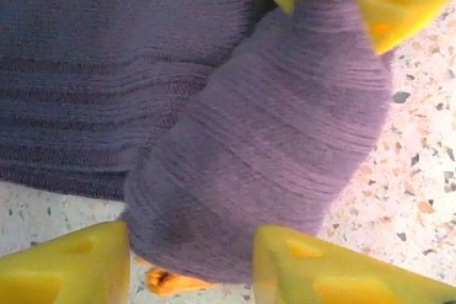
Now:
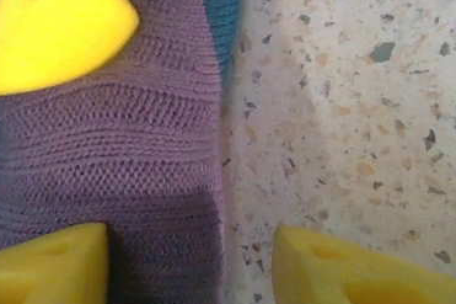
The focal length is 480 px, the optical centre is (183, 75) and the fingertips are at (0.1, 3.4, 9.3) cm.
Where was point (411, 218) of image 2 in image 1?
[388, 208]
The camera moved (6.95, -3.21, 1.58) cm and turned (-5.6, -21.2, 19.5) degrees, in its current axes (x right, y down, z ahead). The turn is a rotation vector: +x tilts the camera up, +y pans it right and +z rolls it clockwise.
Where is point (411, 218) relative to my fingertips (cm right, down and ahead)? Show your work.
Match in image 1: (388, 208)
Lens distortion: small
Without the rotation = (388, 208) rotated by (5.6, 21.2, -19.5) degrees = (680, 59)
Shift in x = 680 − 411 = 269 px
Pixels from centre = 680 − 183 = 497 px
Depth = (focal length × move right − pixels from centre × move ahead) / shift = (480 × 6.95 − 497 × 1.58) / 269 = (3336 − 785.26) / 269 = 2550.74 / 269 = 9.5 cm
Right of the camera = (x − centre x) × depth / focal length = (411 − 183) × 9.5 / 480 = 4.5 cm
Down from the camera = (y − centre y) × depth / focal length = (218 − 75) × 9.5 / 480 = 2.8 cm
Offset = (right, down, depth) − fingertips = (4.5, 2.8, 9.5) − (0.1, 3.4, 9.3) = (4.4, -0.6, 0.2) cm
Between the fingers? maybe
